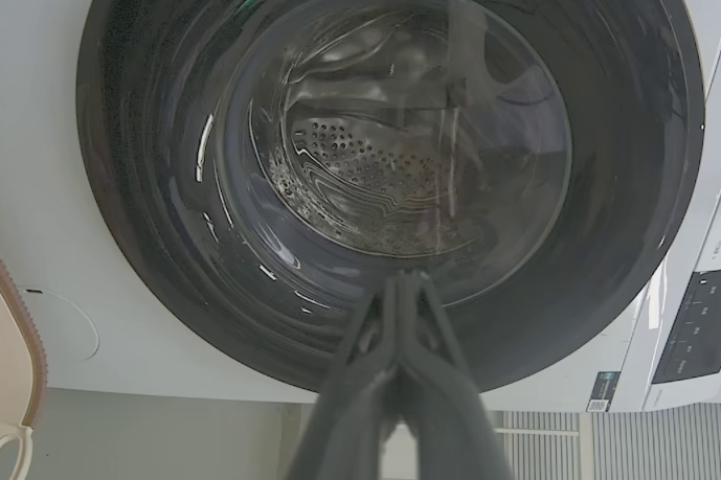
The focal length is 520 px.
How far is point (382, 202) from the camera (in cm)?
52.8
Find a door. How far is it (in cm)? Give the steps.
Pixel: (160, 155)
Endpoints: (81, 142), (701, 142)
Size in pixels = 701 - 81 = 620 px
Actual size ≈ 48.9 cm
Depth = focal length · actual size / size in pixels = 520 · 48.9 / 620 = 41.0 cm
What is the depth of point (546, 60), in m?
0.395
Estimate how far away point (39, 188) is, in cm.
48.3
